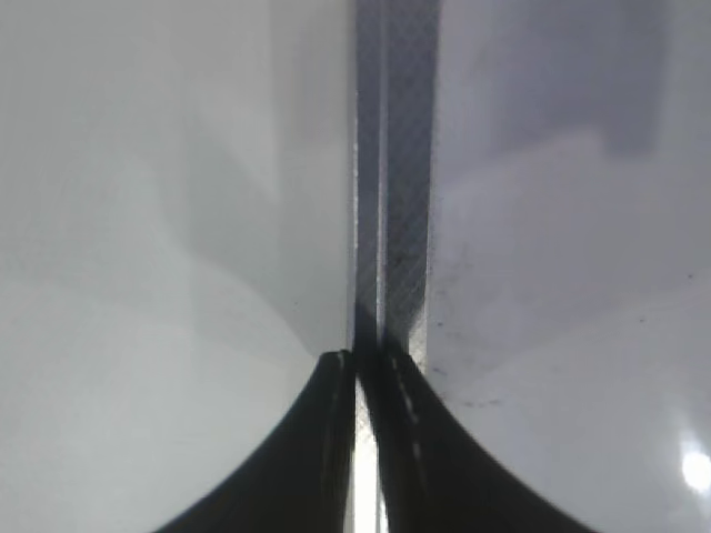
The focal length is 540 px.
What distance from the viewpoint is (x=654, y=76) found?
0.404ft

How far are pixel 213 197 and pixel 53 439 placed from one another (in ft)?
0.244

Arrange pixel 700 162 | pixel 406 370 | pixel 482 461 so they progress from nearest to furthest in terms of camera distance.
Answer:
pixel 482 461 → pixel 406 370 → pixel 700 162

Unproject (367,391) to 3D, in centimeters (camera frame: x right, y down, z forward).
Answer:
(0.3, 3.3, 12.7)

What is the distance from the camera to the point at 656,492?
152mm

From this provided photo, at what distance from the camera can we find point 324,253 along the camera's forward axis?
0.129 m

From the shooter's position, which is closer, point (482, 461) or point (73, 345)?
point (482, 461)

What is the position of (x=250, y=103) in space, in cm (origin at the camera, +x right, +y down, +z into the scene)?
(-2.3, -3.2, 12.0)

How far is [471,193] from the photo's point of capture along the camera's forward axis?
4.96 inches

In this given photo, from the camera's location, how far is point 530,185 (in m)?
0.128

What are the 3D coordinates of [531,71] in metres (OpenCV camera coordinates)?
(0.039, -0.039, 0.121)

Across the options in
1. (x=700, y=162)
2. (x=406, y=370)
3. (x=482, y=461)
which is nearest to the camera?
(x=482, y=461)

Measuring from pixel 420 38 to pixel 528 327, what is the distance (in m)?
0.073

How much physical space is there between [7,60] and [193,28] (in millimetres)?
39

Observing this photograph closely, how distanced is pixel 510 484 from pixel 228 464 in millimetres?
92

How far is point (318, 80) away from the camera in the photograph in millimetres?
119

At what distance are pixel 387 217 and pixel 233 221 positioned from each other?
0.035 meters

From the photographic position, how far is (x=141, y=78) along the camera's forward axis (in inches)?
4.61

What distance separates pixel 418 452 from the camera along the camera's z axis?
0.079m

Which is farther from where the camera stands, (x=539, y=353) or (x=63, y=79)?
(x=539, y=353)

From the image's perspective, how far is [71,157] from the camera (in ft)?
0.395

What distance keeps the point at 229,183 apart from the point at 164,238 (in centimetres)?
2.0
